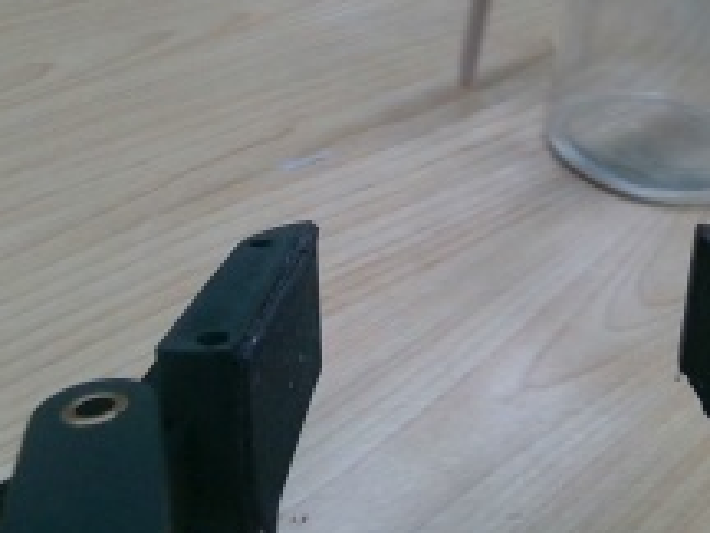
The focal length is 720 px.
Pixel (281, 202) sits 22.0 cm from the camera.
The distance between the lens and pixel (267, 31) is 30.9 cm.
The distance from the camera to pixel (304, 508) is 14.6 cm.
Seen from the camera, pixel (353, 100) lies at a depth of 26.5 cm.
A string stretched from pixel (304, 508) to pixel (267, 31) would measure 22.2 cm.
